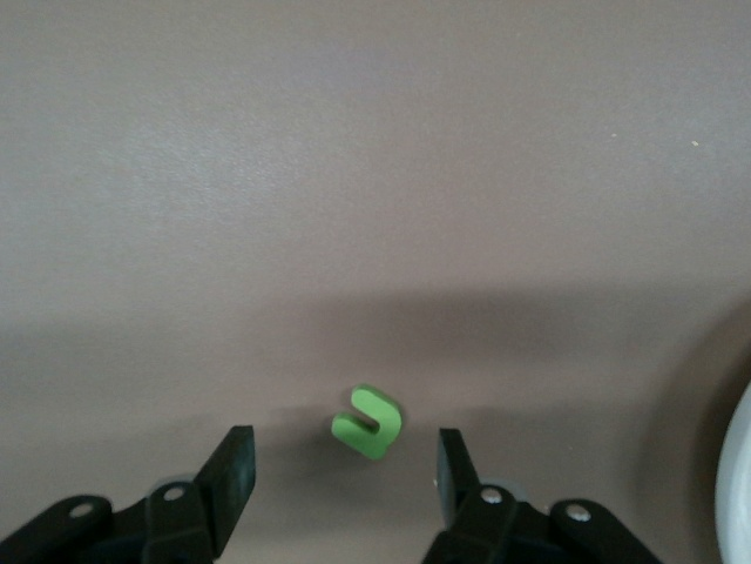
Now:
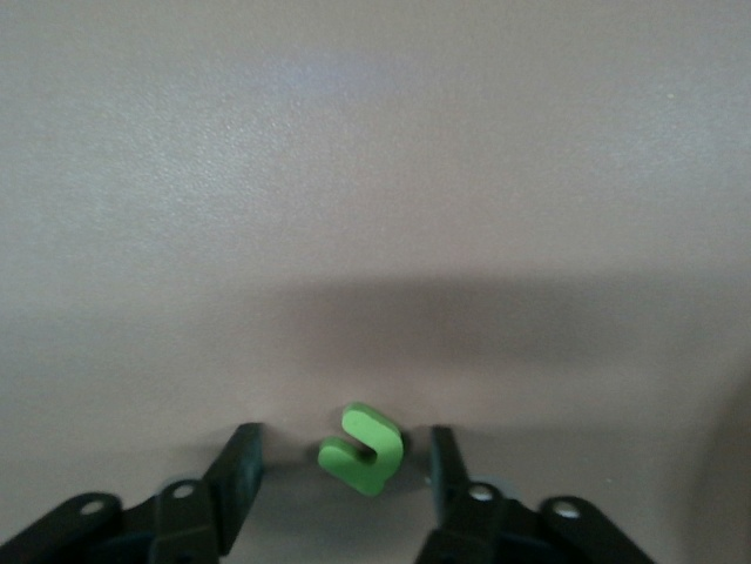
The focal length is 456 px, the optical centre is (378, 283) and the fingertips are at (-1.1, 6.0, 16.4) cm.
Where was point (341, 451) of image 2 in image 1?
[350, 423]
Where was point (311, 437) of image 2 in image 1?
[325, 411]
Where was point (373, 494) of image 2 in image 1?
[377, 457]
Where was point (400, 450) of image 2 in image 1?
[398, 421]
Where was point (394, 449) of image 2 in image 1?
[394, 421]
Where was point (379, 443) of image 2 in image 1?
[382, 416]
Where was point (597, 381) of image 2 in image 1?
[561, 367]
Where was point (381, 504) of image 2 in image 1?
[384, 465]
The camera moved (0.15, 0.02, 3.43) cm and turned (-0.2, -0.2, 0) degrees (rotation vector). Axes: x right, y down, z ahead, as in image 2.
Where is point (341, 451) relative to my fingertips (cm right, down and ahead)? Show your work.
In image 1: (350, 423)
Lens distortion: small
Corrected for the turn = (350, 423) rotated by (0.2, 0.2, 0) degrees = (352, 421)
Shift in y = 421 - 451 = -30 px
Pixels from centre = 421 - 283 = 138 px
Depth = (focal length × move down - pixels from centre × move ahead) / shift = (456 × 0.02 - 138 × 3.43) / (-30) = (9.12 - 473.34) / (-30) = -464.22 / (-30) = 15.5 cm
Right of the camera = (x - centre x) × depth / focal length = (341 - 378) × 15.5 / 456 = -1.3 cm
Down from the camera = (y - centre y) × depth / focal length = (451 - 283) × 15.5 / 456 = 5.7 cm
Offset = (right, down, depth) - fingertips = (-1.3, 5.7, 15.5) - (-1.1, 6.0, 16.4) = (-0.2, -0.3, -0.9) cm
Between the fingers? yes
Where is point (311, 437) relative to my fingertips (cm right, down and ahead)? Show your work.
In image 1: (325, 411)
Lens distortion: small
Corrected for the turn = (325, 411) rotated by (0.2, 0.2, 0) degrees = (327, 409)
Shift in y = 409 - 437 = -28 px
Pixels from centre = 409 - 283 = 126 px
Depth = (focal length × move down - pixels from centre × move ahead) / shift = (456 × 0.02 - 126 × 3.43) / (-28) = (9.12 - 432.18) / (-28) = -423.06 / (-28) = 15.1 cm
Right of the camera = (x - centre x) × depth / focal length = (311 - 378) × 15.1 / 456 = -2.2 cm
Down from the camera = (y - centre y) × depth / focal length = (437 - 283) × 15.1 / 456 = 5.1 cm
Offset = (right, down, depth) - fingertips = (-2.2, 5.1, 15.1) - (-1.1, 6.0, 16.4) = (-1.1, -0.9, -1.3) cm
Between the fingers? maybe
